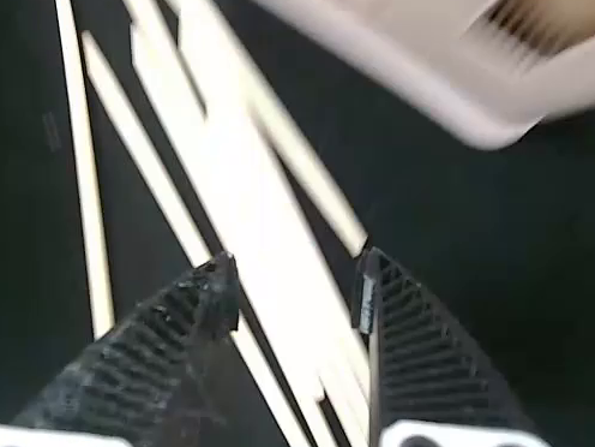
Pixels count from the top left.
**Question:** camera to the spot at pixel <458, 165> distance pls
a. 30 centimetres b. 21 centimetres
**Answer:** b

**Question:** Where along the depth axis is the spot at pixel <570, 215>, counting from the camera?
a. 22 centimetres b. 6 centimetres c. 12 centimetres
**Answer:** a

**Question:** In three-dimensional space, how far apart are the spot at pixel <390, 37> and the spot at pixel <458, 165>?
a. 6 centimetres b. 4 centimetres
**Answer:** a

**Question:** So how far away from us is the spot at pixel <199, 161> in this picture?
a. 3 centimetres b. 20 centimetres c. 10 centimetres d. 5 centimetres
**Answer:** b

**Question:** In this picture, how far from the camera is the spot at pixel <390, 37>?
a. 11 centimetres b. 20 centimetres c. 6 centimetres
**Answer:** b

**Question:** The spot at pixel <515, 154> — depth?
a. 21 centimetres b. 41 centimetres c. 6 centimetres d. 11 centimetres
**Answer:** a

